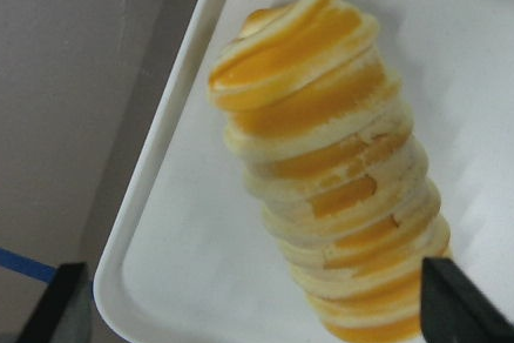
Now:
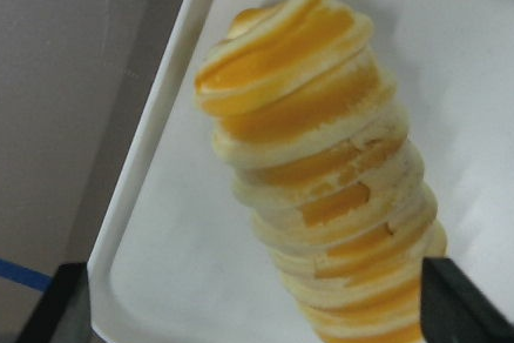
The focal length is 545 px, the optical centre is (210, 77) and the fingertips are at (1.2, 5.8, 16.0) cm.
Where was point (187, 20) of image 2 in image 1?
[200, 21]
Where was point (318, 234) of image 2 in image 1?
[326, 225]
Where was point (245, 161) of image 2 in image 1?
[256, 155]
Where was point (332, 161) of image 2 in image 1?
[341, 154]
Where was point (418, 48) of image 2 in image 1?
[421, 47]
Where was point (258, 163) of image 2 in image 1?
[269, 157]
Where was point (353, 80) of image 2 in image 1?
[361, 77]
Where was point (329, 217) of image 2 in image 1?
[337, 209]
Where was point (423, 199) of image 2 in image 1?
[426, 192]
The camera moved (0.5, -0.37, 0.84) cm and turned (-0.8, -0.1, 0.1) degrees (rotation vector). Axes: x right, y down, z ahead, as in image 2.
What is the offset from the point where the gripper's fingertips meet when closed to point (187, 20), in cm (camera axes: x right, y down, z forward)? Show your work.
Match in image 1: (200, 21)
Lens distortion: small
Without the rotation = (200, 21) rotated by (0.8, 0.1, -0.1) degrees = (201, 13)
Shift in x = 201 - 187 = 14 px
Pixels from centre = 201 - 210 = -9 px
Depth = (focal length × move right - pixels from centre × move ahead) / shift = (545 × 0.5 - (-9) × 0.84) / 14 = (272.5 - (-7.56)) / 14 = 280.06 / 14 = 20.0 cm
Right of the camera = (x - centre x) × depth / focal length = (187 - 210) × 20.0 / 545 = -0.8 cm
Down from the camera = (y - centre y) × depth / focal length = (20 - 77) × 20.0 / 545 = -2.1 cm
Offset = (right, down, depth) - fingertips = (-0.8, -2.1, 20.0) - (1.2, 5.8, 16.0) = (-2.0, -7.9, 4.0) cm
Between the fingers? no
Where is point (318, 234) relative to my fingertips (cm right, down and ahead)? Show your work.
Match in image 1: (326, 225)
Lens distortion: small
Without the rotation = (326, 225) rotated by (0.8, 0.1, -0.1) degrees = (327, 217)
Shift in y = 217 - 234 = -17 px
Pixels from centre = 217 - 77 = 140 px
Depth = (focal length × move down - pixels from centre × move ahead) / shift = (545 × (-0.37) - 140 × 0.84) / (-17) = (-201.65 - 117.6) / (-17) = -319.25 / (-17) = 18.8 cm
Right of the camera = (x - centre x) × depth / focal length = (318 - 210) × 18.8 / 545 = 3.7 cm
Down from the camera = (y - centre y) × depth / focal length = (234 - 77) × 18.8 / 545 = 5.4 cm
Offset = (right, down, depth) - fingertips = (3.7, 5.4, 18.8) - (1.2, 5.8, 16.0) = (2.5, -0.4, 2.8) cm
Between the fingers? no
